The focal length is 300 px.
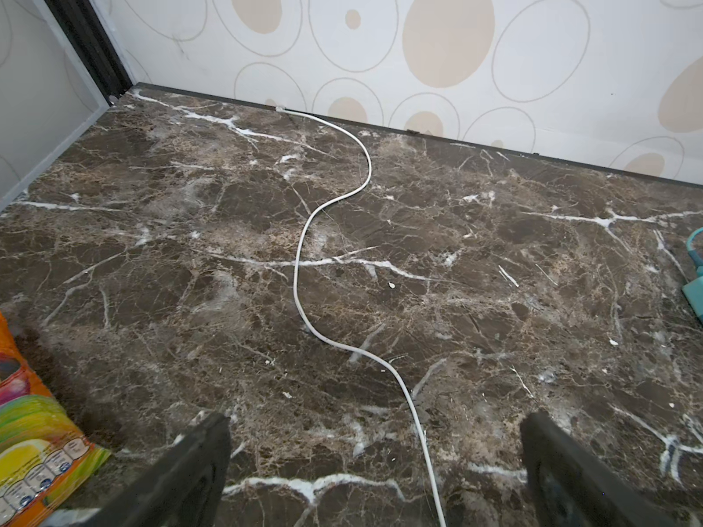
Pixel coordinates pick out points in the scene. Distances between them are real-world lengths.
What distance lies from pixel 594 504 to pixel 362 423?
167mm

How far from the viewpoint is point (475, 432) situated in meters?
0.209

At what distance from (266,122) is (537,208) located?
348 millimetres

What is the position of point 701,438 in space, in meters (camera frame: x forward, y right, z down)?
(0.211, 0.277, 0.130)

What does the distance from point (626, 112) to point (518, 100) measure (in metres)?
0.143

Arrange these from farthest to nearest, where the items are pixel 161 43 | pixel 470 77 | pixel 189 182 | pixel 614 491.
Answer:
pixel 161 43 > pixel 470 77 > pixel 189 182 > pixel 614 491

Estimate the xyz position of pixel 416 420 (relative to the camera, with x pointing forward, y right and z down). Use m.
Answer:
(0.211, 0.048, 0.107)

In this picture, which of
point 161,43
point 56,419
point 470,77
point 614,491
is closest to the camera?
point 614,491

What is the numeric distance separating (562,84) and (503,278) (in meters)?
0.267

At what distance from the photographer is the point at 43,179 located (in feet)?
1.032

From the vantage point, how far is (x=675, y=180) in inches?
16.21

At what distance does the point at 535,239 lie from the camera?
1.014 feet

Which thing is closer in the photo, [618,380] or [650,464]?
[650,464]

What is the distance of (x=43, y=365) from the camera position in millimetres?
224

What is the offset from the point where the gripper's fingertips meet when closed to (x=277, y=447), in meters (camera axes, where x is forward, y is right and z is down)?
(0.108, -0.056, 0.064)

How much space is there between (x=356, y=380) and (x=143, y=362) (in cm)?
15.6

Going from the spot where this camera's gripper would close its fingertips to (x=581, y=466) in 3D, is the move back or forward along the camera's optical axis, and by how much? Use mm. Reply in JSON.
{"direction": "back", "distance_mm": 28}

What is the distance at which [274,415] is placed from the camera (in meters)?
0.212

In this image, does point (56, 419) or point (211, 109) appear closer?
point (56, 419)

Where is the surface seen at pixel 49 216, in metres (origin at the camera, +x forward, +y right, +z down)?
(0.292, -0.274, -0.040)

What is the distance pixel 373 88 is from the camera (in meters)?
0.398

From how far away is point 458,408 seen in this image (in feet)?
0.714

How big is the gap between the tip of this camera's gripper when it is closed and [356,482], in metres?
0.129

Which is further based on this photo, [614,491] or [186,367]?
[186,367]

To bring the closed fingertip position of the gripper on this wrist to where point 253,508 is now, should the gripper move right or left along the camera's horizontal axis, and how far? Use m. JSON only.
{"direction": "left", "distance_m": 0.066}

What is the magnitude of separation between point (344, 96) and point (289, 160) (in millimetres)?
137

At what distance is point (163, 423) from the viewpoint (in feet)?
0.681
